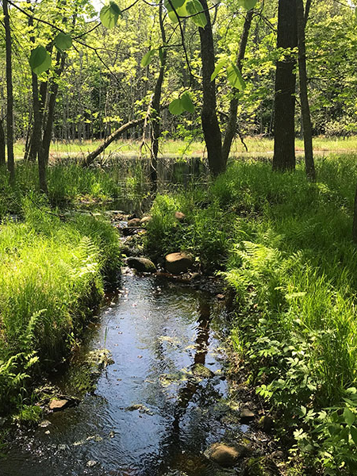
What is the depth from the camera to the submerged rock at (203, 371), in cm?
454.3
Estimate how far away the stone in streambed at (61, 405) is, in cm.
398.8
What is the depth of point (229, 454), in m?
3.287
